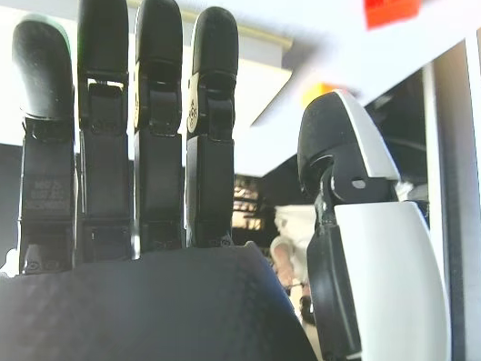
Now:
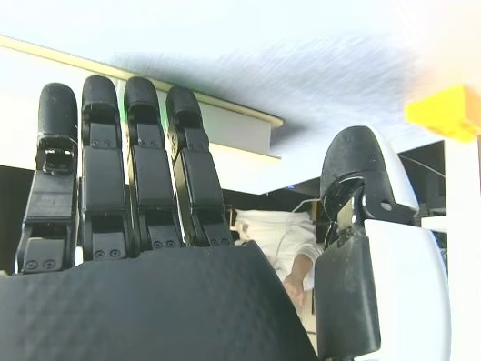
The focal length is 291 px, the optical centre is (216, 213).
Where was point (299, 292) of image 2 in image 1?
hidden
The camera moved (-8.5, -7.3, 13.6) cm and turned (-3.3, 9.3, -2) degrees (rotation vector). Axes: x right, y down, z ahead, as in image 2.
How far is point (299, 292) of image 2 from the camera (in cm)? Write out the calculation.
In image 1: hidden, so can't triangulate
Depth ≈ 165.9 cm
